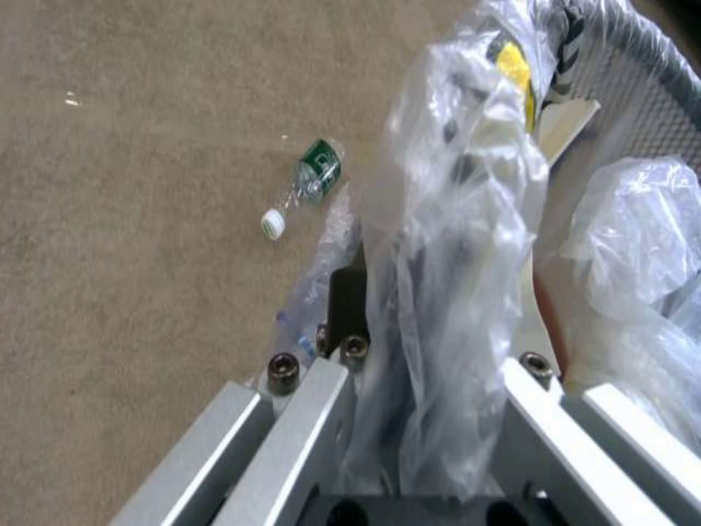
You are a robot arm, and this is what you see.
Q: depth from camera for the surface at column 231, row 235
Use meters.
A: Approximately 0.505 meters
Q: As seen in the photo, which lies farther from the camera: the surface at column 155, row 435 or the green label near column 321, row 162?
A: The green label near column 321, row 162
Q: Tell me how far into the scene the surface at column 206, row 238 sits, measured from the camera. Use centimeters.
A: Approximately 49.0 centimeters
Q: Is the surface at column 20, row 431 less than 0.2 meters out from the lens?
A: No
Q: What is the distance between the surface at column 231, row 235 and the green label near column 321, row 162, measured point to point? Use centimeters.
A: Approximately 16.3 centimeters
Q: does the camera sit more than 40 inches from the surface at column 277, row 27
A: No
